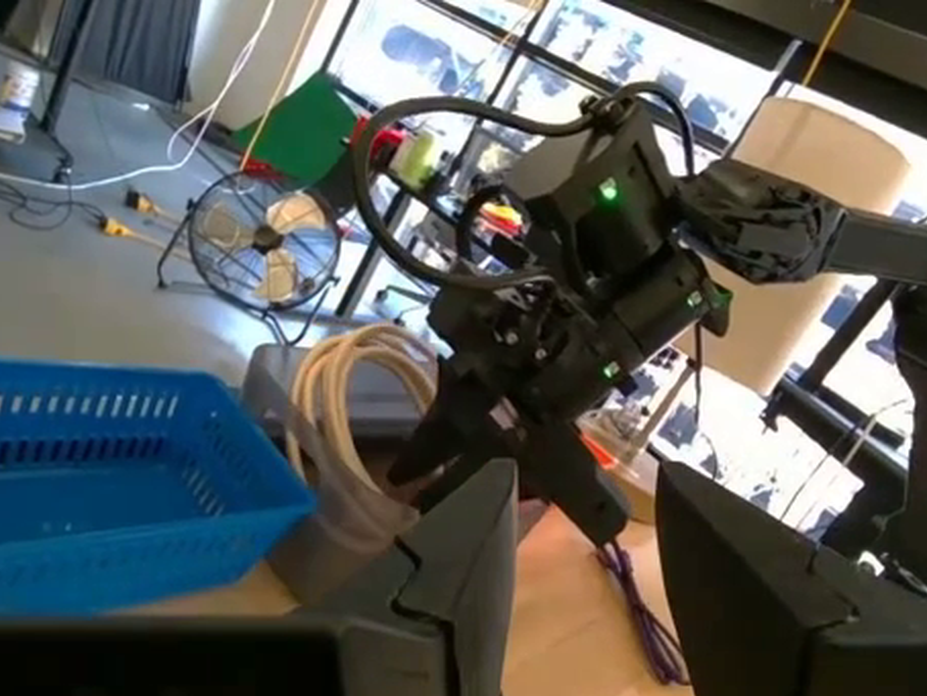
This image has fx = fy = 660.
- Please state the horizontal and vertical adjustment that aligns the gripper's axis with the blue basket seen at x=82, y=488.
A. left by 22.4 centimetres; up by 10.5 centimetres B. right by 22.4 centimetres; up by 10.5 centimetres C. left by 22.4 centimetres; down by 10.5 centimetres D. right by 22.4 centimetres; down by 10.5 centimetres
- C. left by 22.4 centimetres; down by 10.5 centimetres
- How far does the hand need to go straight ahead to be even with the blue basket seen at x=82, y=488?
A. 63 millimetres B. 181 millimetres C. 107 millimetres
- B. 181 millimetres
